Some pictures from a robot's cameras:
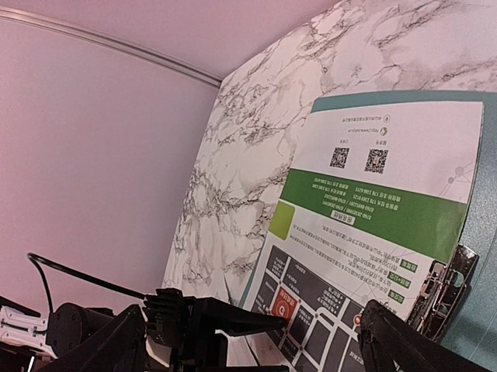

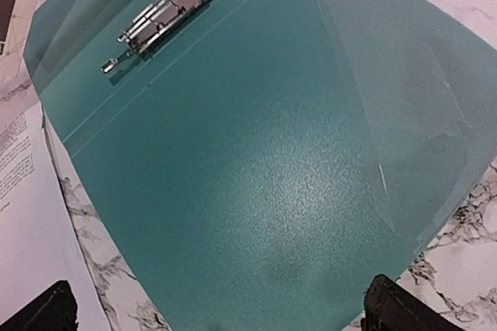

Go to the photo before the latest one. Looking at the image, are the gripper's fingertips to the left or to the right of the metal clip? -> left
